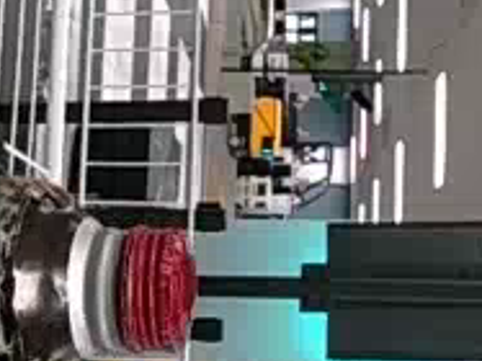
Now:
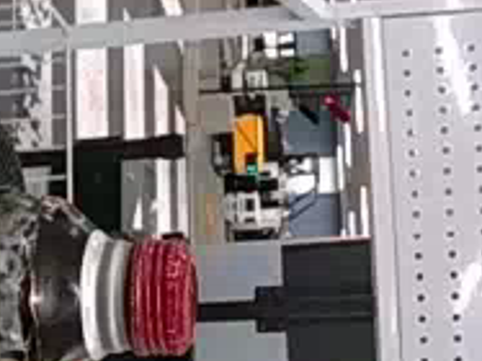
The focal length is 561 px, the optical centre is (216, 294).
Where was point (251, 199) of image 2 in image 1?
[263, 184]
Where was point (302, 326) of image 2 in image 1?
[342, 308]
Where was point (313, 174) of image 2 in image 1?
[326, 163]
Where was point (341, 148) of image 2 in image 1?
[355, 139]
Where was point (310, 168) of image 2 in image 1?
[323, 157]
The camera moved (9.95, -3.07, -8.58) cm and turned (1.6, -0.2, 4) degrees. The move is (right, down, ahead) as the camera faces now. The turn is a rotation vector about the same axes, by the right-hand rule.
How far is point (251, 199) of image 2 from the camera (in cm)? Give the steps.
Same point in image 1: (263, 184)
Lens distortion: small
Corrected for the turn = (263, 184) rotated by (-1.6, 0.2, -4) degrees = (258, 197)
Parallax in x = 258 − 251 = 7 px, too small to triangulate
Depth ≈ 840.1 cm
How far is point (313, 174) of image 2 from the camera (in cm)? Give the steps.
Same point in image 1: (326, 163)
Lens distortion: small
Corrected for the turn = (326, 163) rotated by (-1.6, 0.2, -4) degrees = (319, 172)
Parallax in x = 319 − 313 = 6 px, too small to triangulate
Depth ≈ 834.0 cm
